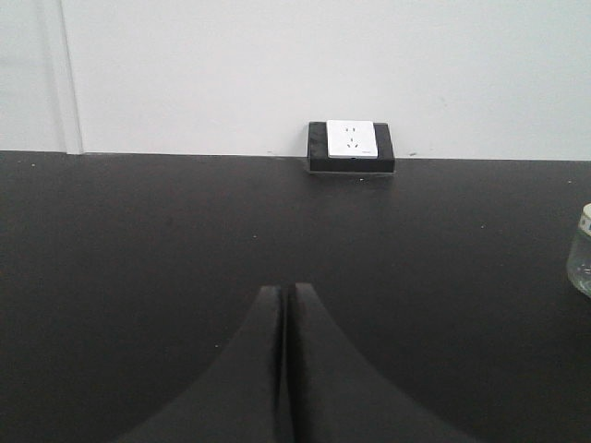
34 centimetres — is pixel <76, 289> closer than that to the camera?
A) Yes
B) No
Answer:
B
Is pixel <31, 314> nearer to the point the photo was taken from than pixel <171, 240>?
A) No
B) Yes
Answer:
B
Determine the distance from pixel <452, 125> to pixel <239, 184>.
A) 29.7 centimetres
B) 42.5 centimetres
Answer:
B
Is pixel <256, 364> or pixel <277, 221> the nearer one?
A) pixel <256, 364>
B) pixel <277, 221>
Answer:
A
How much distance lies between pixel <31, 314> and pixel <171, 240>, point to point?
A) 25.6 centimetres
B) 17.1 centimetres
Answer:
B
